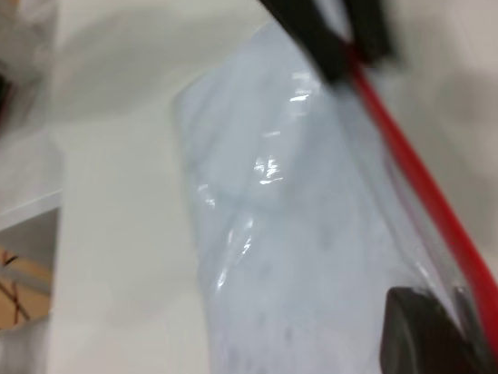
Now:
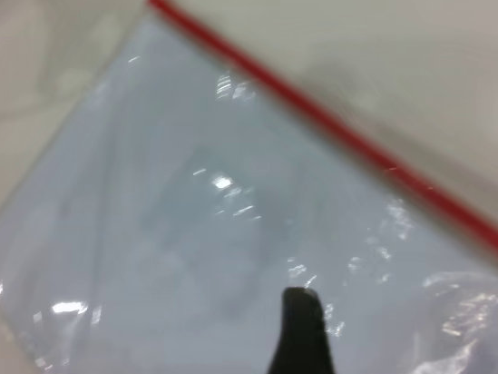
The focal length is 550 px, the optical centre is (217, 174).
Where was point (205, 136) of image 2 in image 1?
out of view
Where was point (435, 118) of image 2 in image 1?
out of view
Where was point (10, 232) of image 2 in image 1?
[223, 318]
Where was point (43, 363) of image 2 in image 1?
out of view
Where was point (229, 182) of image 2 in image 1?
out of view
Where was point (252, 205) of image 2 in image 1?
out of view
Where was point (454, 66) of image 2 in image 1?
out of view
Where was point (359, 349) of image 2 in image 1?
out of view
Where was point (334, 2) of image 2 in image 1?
out of view
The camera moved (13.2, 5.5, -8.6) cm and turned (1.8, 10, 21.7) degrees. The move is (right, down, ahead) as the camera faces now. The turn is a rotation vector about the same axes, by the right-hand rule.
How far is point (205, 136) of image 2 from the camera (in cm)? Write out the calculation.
Same point in image 1: out of view, so can't triangulate
Estimated depth ≈ 33.8 cm
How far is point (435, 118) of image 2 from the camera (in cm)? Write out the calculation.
Same point in image 1: out of view, so can't triangulate
Estimated depth ≈ 27.2 cm
